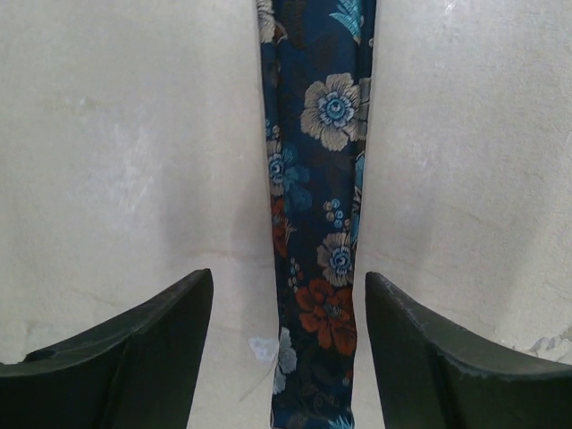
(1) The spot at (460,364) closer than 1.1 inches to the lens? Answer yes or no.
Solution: No.
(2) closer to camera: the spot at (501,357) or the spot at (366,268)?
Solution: spot at (501,357)
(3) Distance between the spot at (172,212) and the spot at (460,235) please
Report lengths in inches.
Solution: 5.0
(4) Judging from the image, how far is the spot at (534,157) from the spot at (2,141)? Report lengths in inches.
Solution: 8.5
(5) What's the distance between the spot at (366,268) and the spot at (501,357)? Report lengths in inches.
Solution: 4.2
